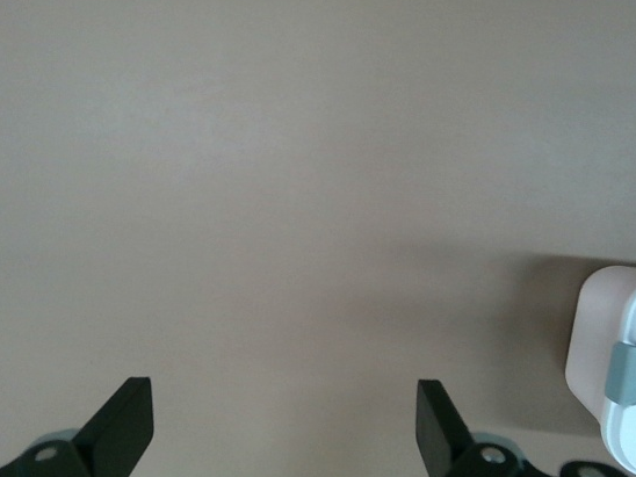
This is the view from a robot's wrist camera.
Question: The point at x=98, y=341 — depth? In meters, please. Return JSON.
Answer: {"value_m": 0.646}

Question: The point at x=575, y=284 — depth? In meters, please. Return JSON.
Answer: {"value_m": 0.623}

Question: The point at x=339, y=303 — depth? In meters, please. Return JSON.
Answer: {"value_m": 0.632}

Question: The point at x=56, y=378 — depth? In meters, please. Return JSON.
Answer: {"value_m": 0.654}

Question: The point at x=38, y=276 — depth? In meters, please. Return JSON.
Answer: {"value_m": 0.634}

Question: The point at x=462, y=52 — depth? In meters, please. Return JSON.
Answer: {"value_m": 0.584}

